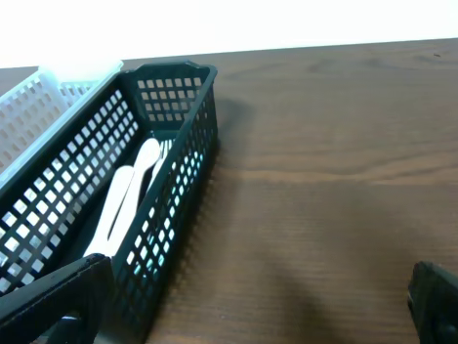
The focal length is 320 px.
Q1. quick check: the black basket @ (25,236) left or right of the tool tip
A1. left

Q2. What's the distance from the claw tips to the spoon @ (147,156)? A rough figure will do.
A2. 31 cm

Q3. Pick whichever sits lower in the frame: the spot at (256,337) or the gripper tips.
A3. the spot at (256,337)

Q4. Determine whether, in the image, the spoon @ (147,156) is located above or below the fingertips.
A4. above

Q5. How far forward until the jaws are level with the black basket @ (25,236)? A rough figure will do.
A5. 13 cm

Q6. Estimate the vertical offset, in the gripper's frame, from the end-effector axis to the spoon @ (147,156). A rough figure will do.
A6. down by 7 cm

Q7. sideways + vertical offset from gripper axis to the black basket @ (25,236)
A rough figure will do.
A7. left by 19 cm, then down by 8 cm

